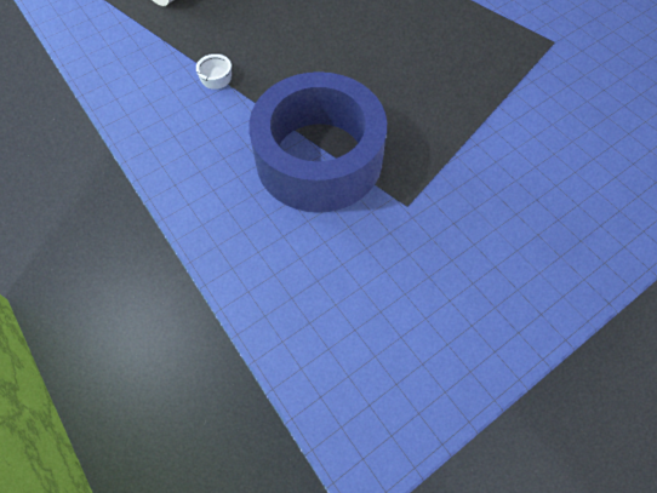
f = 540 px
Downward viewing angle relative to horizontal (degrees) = 63
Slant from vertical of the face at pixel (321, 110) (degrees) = 0
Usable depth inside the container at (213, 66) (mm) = 12
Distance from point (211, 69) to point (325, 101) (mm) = 132
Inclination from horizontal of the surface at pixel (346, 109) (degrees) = 90
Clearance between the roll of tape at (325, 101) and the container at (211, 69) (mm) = 66
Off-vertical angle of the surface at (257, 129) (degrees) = 90
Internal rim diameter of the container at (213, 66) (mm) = 27
